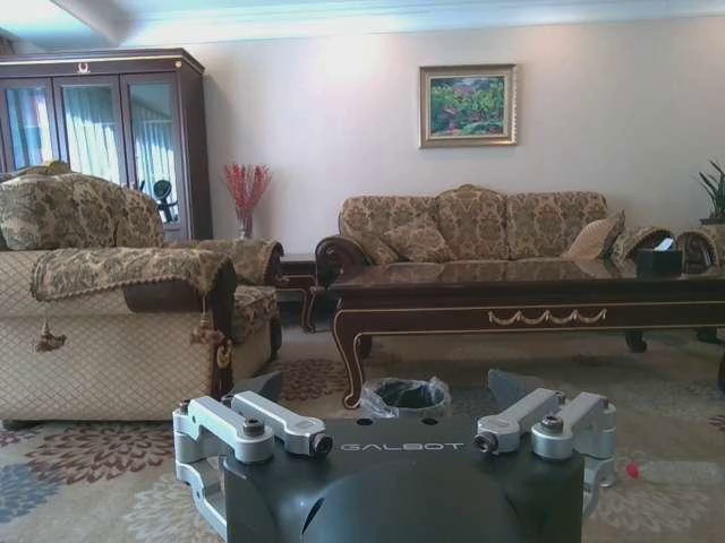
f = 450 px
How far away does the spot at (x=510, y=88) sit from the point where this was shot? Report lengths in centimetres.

367.9

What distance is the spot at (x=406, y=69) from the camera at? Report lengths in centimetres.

371.3

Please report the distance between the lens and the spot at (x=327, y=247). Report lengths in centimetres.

296.0

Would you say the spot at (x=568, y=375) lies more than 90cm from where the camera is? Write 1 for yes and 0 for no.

1

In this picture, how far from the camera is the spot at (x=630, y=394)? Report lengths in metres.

1.899

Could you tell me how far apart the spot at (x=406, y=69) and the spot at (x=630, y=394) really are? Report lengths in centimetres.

299.2

